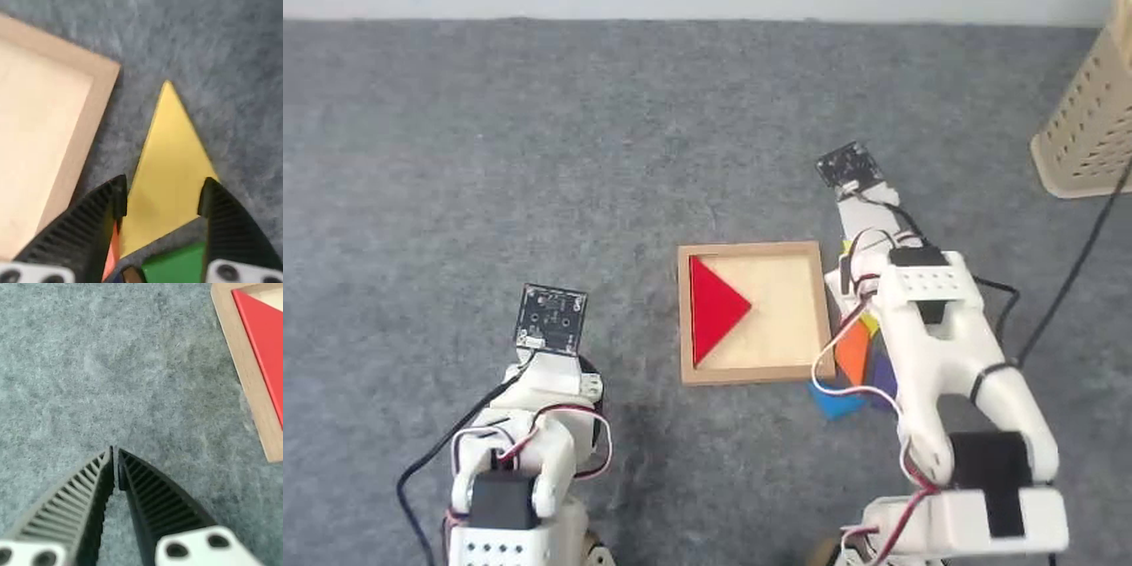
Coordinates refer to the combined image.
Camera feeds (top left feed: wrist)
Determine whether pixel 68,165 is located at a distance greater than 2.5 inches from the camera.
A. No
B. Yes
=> B
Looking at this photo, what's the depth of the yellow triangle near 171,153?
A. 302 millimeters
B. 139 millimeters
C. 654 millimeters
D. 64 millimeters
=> B
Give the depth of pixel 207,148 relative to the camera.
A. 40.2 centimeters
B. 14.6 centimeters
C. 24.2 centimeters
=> B
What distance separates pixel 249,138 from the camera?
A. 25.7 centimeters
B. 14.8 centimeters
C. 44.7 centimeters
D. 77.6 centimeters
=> B
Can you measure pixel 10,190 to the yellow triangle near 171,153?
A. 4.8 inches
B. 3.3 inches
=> B
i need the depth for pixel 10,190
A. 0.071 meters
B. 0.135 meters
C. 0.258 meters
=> B
